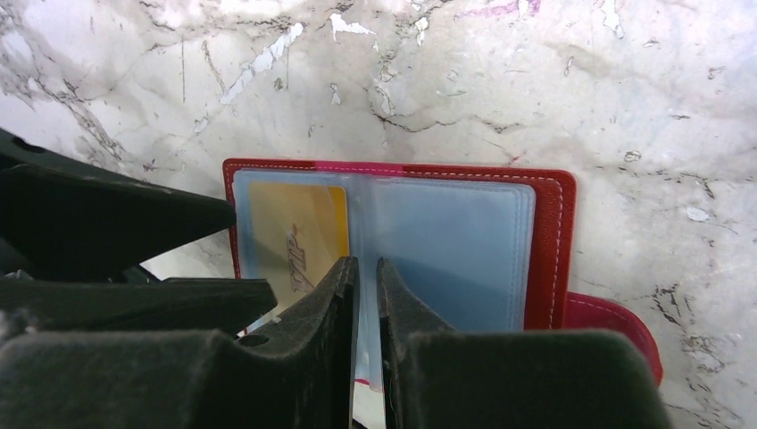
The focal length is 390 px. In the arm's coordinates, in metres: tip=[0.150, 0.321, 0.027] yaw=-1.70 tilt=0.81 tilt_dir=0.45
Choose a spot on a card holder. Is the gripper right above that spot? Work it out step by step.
Card holder: pixel (450, 227)
Where the gripper would land: (386, 255)
Error right in the image ≈ 0.029 m
Error up in the image ≈ 0.016 m
Image right, in the arm's axes = (cos(yaw), sin(yaw)) = (cos(-1.70), sin(-1.70)) = (-0.129, -0.992)
Image up, in the arm's axes = (-sin(yaw), cos(yaw)) = (0.992, -0.129)
Move = error right × image right + error up × image up = 0.029 × (-0.129, -0.992) + 0.016 × (0.992, -0.129) = (0.012, -0.031) m
Goal = tip + move = (0.150, 0.321) + (0.012, -0.031) = (0.162, 0.290) m
Distance to move = √(0.012² + (-0.031)²) = 0.033 m
Lined up (within 0.02 m)? 0.033 ≥ 0.02, so no
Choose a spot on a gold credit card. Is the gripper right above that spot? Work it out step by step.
Gold credit card: pixel (298, 212)
Where the gripper would land: (386, 255)
Error right in the image ≈ -0.041 m
Error up in the image ≈ 0.015 m
Image right, in the arm's axes = (cos(yaw), sin(yaw)) = (cos(-1.70), sin(-1.70)) = (-0.129, -0.992)
Image up, in the arm's axes = (-sin(yaw), cos(yaw)) = (0.992, -0.129)
Move = error right × image right + error up × image up = -0.041 × (-0.129, -0.992) + 0.015 × (0.992, -0.129) = (0.020, 0.039) m
Goal = tip + move = (0.150, 0.321) + (0.020, 0.039) = (0.170, 0.360) m
Distance to move = √(0.020² + 0.039²) = 0.044 m
Lined up (within 0.02 m)? 0.044 ≥ 0.02, so no
